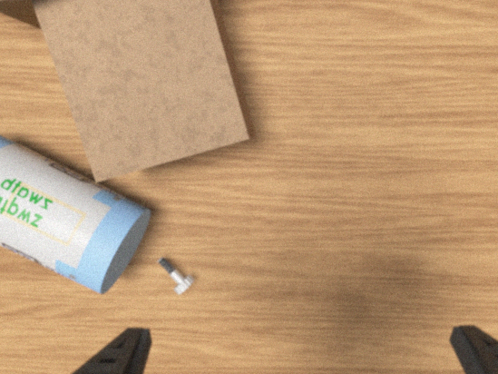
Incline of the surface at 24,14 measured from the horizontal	90 deg
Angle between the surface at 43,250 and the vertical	70 deg
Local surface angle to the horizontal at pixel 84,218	35 deg
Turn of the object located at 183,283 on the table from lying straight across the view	48 deg
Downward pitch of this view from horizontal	81 deg
